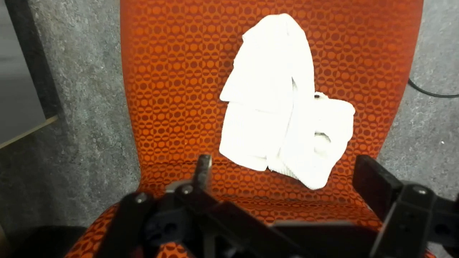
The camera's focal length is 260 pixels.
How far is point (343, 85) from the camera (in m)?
0.451
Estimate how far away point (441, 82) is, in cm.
95.3
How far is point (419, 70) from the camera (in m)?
0.939
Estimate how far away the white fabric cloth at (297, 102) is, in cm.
43.1
